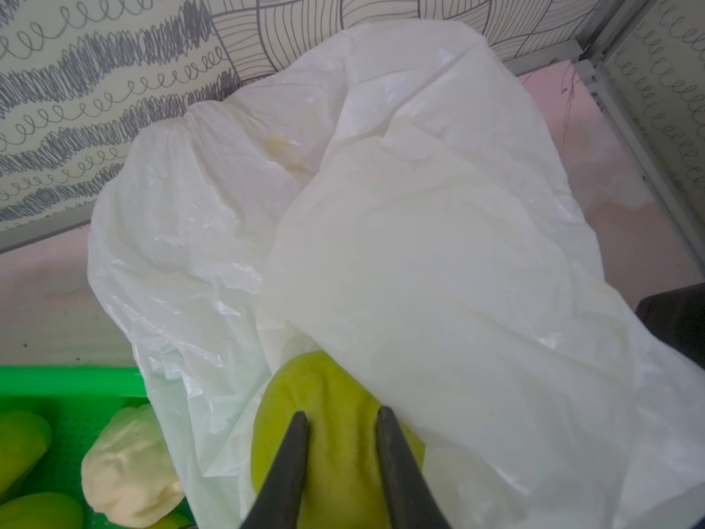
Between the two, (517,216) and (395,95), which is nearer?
(517,216)

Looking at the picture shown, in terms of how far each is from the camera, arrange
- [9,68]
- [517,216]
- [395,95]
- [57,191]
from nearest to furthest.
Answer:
[517,216]
[395,95]
[9,68]
[57,191]

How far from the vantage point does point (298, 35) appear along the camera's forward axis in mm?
245

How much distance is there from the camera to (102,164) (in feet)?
0.961

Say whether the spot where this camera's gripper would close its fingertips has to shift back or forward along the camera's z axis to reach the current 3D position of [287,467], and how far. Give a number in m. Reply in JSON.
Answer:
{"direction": "back", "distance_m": 0.026}

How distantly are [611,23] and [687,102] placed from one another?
0.361ft

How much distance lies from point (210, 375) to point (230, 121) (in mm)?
146

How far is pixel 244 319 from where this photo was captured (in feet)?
0.509

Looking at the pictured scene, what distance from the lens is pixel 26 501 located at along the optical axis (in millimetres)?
209

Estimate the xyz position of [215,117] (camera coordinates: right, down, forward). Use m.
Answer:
(-0.092, -0.091, 0.190)

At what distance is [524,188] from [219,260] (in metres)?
0.168

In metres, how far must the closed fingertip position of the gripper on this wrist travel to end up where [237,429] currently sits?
0.081

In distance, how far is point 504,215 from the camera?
0.484ft

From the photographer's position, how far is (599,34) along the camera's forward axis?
345mm

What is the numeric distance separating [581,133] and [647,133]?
0.097 m

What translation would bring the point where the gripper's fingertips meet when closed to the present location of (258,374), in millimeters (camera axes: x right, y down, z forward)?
(-44, 4, 55)

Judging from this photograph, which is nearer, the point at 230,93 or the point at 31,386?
the point at 31,386

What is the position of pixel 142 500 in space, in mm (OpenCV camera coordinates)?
(-137, 143, 187)

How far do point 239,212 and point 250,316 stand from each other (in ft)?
0.181

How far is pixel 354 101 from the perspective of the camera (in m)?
0.172

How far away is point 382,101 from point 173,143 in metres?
0.134

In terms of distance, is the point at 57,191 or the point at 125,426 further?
the point at 57,191

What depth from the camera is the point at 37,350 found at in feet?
0.915

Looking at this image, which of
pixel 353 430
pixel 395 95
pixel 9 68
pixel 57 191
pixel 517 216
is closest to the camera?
pixel 353 430

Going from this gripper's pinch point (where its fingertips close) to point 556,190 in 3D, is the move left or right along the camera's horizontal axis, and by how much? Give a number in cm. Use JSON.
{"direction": "right", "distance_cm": 11.4}

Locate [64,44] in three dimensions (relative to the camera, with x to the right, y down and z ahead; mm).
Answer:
(-204, -145, 194)

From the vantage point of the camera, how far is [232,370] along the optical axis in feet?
0.491
